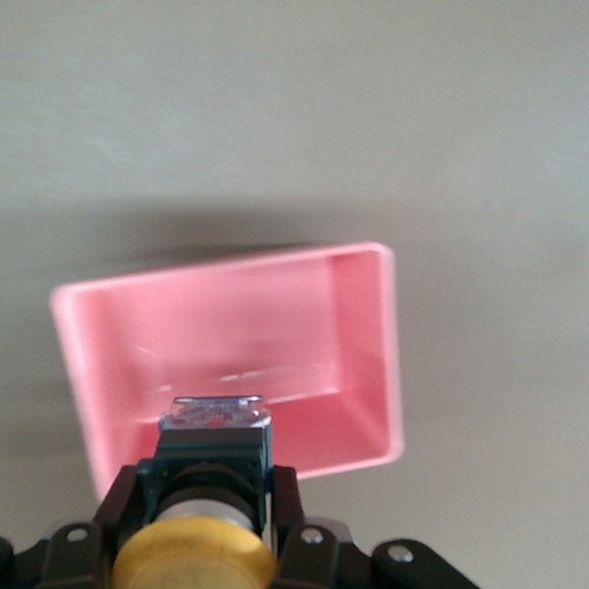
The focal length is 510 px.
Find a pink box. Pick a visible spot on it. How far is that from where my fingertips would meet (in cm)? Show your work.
Where the fingertips would meet: pixel (210, 497), depth ~ 16.4 cm
Pink box: pixel (294, 328), depth ~ 30.1 cm
Forward = object depth - fingertip depth = 30.1 - 16.4 = 13.7 cm
Right of the fingertips ~ 4.1 cm
Down from the fingertips ~ -5.1 cm
Straight-line distance = sqrt(forward**2 + right**2 + down**2) = sqrt(13.7**2 + 4.1**2 + (-5.1)**2) = 15.2 cm
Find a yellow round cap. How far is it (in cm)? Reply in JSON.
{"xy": [186, 571], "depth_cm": 10.8}
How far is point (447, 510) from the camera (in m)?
0.34
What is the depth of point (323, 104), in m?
0.27
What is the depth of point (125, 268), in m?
0.28
